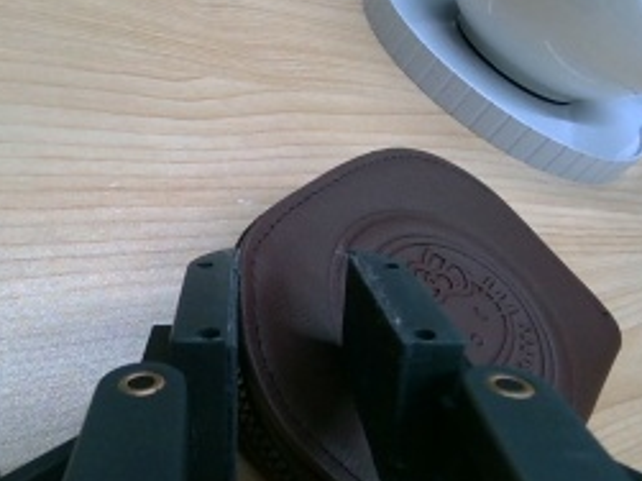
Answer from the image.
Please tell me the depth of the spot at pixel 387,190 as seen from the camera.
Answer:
Roughly 147 mm.
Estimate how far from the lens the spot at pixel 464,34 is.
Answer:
Roughly 300 mm.
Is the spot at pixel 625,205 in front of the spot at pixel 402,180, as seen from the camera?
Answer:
No.
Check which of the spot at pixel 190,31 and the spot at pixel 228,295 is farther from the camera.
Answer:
The spot at pixel 190,31.
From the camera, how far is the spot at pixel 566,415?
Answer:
Roughly 67 mm.
